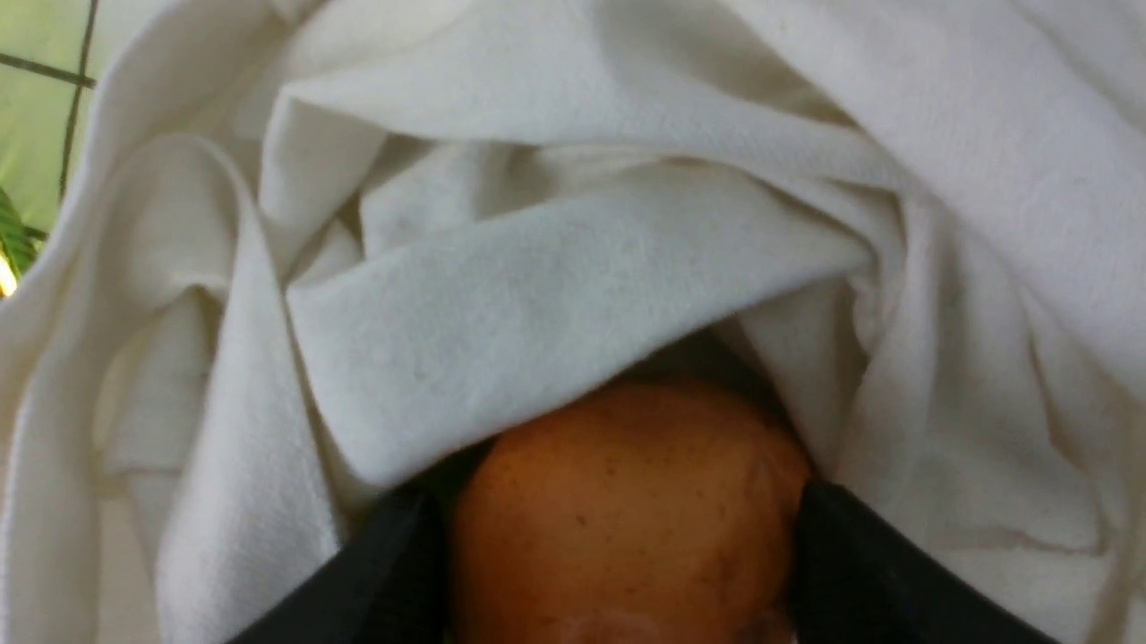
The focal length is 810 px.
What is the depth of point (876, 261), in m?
0.115
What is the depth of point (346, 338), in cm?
10.1
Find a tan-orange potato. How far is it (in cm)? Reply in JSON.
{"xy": [630, 499], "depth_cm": 10.0}
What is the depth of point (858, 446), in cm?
12.2
